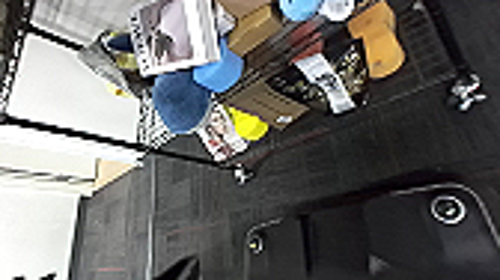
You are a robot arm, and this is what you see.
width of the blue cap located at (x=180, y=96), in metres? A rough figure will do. 0.10 m
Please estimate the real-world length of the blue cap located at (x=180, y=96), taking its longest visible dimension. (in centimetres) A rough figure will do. 15 cm
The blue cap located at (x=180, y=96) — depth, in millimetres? 599 mm
